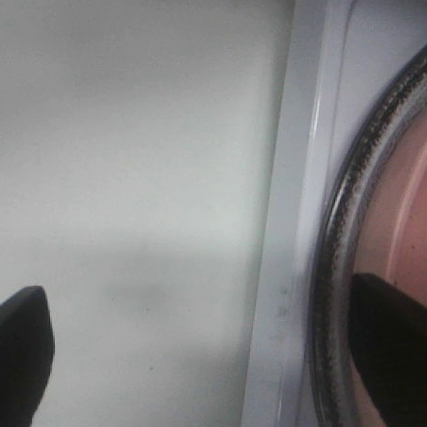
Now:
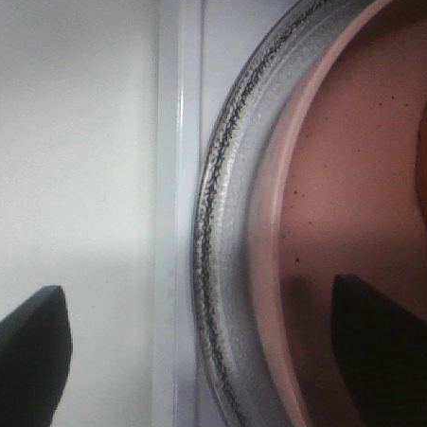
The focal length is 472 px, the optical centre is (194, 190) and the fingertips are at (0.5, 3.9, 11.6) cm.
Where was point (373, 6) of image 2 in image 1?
out of view
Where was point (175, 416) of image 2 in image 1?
out of view
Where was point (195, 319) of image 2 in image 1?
[309, 337]
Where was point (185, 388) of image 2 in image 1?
[288, 399]
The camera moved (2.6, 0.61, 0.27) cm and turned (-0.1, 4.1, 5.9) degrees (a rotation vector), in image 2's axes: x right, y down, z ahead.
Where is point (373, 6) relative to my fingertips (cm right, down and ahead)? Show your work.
Match in image 1: out of view, so can't triangulate
Depth: about 14.0 cm
Right of the camera = (x - centre x) * depth / focal length = (373 - 194) * 14.0 / 472 = 5.3 cm
Down from the camera = (y - centre y) * depth / focal length = (6 - 190) * 14.0 / 472 = -5.5 cm
Offset = (right, down, depth) - fingertips = (5.3, -5.5, 14.0) - (0.5, 3.9, 11.6) = (4.8, -9.4, 2.4) cm
If I closed now, would that point be between the fingertips? no
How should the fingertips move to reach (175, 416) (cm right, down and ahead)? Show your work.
Match in image 1: out of view, so can't triangulate
Depth: about 15.9 cm
Right of the camera = (x - centre x) * depth / focal length = (175 - 194) * 15.9 / 472 = -0.6 cm
Down from the camera = (y - centre y) * depth / focal length = (416 - 190) * 15.9 / 472 = 7.6 cm
Offset = (right, down, depth) - fingertips = (-0.6, 7.6, 15.9) - (0.5, 3.9, 11.6) = (-1.1, 3.7, 4.3) cm
If I closed now, would that point be between the fingertips? no
